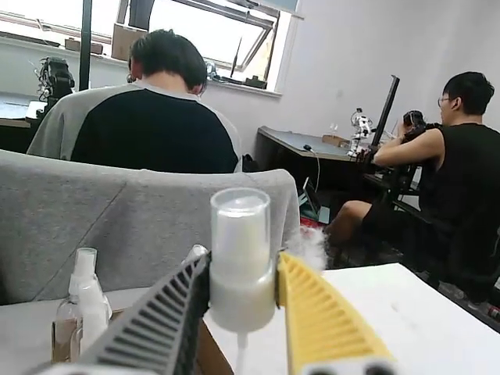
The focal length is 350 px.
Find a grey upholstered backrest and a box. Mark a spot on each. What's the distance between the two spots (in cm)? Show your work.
Grey upholstered backrest: at (143, 218), depth ≈ 48.6 cm
Box: at (126, 35), depth ≈ 222.5 cm
Gap in the image plane ≈ 118.8 cm
Depth gap = 222.5 - 48.6 = 173.9 cm
Distance = √(gap in the image plane² + depth gap²) = √(118.8² + 173.9²) = 210.6 cm
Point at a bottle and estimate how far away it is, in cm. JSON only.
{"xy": [68, 323], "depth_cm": 37.3}
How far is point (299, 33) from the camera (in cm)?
273.4
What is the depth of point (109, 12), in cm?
223.0
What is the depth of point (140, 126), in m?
0.72
